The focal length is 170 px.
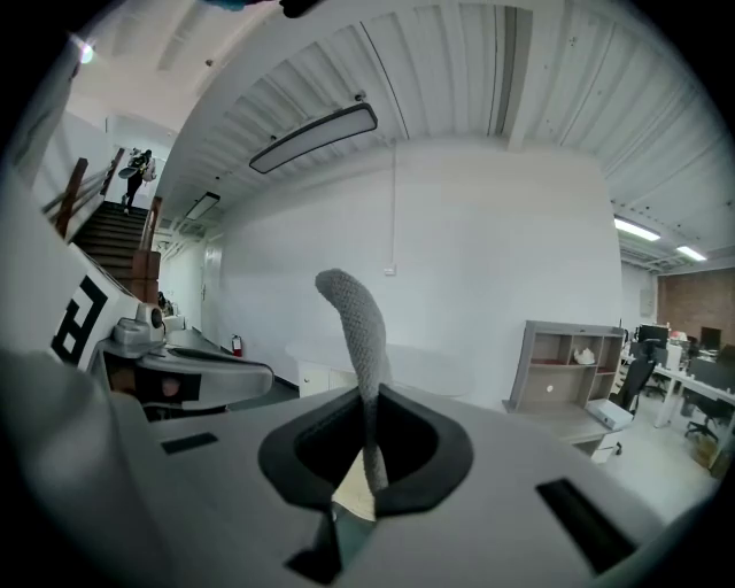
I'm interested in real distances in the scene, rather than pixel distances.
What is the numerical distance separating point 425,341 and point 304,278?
1.280 metres

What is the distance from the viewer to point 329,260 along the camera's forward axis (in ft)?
5.193

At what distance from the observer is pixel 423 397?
8.1cm

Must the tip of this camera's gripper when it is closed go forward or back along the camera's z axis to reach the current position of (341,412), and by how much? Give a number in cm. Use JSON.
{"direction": "back", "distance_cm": 3.2}

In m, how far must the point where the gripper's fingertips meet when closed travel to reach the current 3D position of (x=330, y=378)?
1.017

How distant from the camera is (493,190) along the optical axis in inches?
41.05

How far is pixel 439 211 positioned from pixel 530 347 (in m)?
1.152

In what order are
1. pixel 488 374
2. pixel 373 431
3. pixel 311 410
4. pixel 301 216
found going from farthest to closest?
pixel 301 216, pixel 488 374, pixel 373 431, pixel 311 410

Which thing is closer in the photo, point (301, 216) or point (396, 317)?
point (396, 317)

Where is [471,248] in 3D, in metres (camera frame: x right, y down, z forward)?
(0.718, -0.356, 1.120)

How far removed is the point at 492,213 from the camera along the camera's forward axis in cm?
105.5

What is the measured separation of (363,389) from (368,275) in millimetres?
1360

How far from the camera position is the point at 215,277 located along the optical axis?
261.9 cm

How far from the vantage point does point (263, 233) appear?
2.029m

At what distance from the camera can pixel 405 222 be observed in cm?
131.3

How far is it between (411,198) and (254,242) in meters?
2.131

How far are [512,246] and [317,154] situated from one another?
2.129m

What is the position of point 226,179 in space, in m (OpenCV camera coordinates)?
(-2.052, -1.687, 1.755)

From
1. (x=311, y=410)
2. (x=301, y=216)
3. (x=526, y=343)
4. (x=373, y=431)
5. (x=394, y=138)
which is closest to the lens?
(x=311, y=410)

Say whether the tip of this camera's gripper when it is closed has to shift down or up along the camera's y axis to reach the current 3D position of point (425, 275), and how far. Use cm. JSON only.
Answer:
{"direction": "up", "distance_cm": 22.4}

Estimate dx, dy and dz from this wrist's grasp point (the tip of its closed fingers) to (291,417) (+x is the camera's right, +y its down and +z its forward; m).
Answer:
(-0.027, -0.002, -0.045)

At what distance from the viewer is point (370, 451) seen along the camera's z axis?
0.307 ft

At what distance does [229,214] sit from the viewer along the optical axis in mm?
2565

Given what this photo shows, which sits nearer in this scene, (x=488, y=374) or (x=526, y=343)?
(x=526, y=343)

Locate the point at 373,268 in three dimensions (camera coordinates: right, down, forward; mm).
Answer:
(22, -246, 1407)

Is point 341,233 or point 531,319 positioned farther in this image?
point 341,233

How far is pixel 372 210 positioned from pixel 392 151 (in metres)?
0.675
